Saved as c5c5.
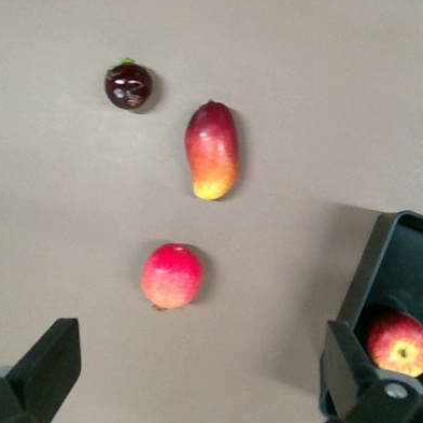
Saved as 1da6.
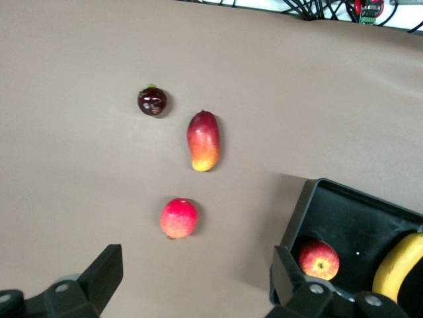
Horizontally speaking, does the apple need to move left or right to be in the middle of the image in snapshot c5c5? Left.
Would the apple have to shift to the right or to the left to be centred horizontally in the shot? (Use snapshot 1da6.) Left.
